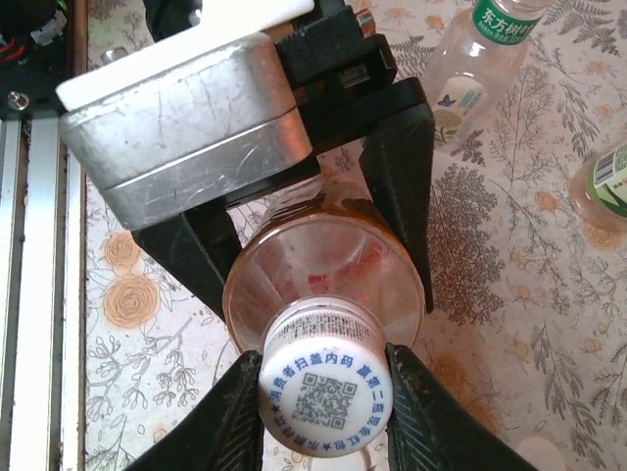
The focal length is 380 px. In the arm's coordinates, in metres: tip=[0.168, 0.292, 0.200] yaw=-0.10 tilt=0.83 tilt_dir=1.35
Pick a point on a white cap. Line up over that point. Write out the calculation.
White cap: pixel (325, 392)
Going straight down, the gripper lands at: (322, 366)
Gap right in the picture ≈ -0.001 m
Gap up in the picture ≈ -0.006 m
Picture right, in the arm's axes = (cos(yaw), sin(yaw)) = (cos(-0.10), sin(-0.10)) = (0.995, -0.100)
Picture up, in the arm's axes = (-sin(yaw), cos(yaw)) = (0.100, 0.995)
Move = gap right · picture right + gap up · picture up = -0.001 · (0.995, -0.100) + (-0.006) · (0.100, 0.995) = (-0.002, -0.006) m
Target = tip + move = (0.168, 0.292) + (-0.002, -0.006) = (0.166, 0.286) m
Distance to move = √((-0.002)² + (-0.006)²) = 0.006 m
Lined up before the move (within 0.02 m)? 0.006 < 0.02, so yes
